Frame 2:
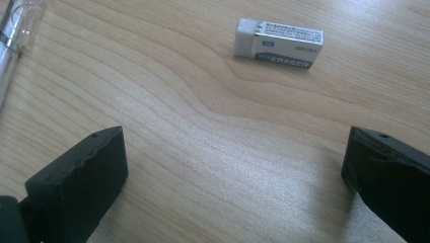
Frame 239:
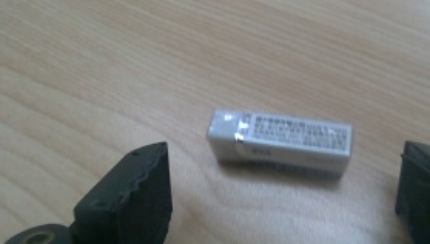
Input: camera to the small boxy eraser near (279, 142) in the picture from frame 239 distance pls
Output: Approximately 0.096 meters.
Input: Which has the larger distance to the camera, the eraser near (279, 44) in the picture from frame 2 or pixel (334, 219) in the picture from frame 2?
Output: The eraser near (279, 44) in the picture from frame 2.
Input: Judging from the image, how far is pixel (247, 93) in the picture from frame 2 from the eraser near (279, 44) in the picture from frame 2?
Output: Approximately 0.029 meters.
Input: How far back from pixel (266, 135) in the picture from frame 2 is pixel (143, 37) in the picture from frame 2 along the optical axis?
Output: Approximately 0.029 meters.
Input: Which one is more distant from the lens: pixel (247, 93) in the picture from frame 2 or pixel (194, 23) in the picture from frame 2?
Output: Pixel (194, 23) in the picture from frame 2.
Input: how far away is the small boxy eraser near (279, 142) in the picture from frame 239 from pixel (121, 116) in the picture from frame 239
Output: Approximately 0.068 meters.
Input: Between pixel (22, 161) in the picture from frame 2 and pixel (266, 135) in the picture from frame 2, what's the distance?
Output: Approximately 0.112 meters.
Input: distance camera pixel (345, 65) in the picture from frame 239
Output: Approximately 0.128 meters.
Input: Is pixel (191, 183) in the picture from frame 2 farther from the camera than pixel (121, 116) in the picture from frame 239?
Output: No.
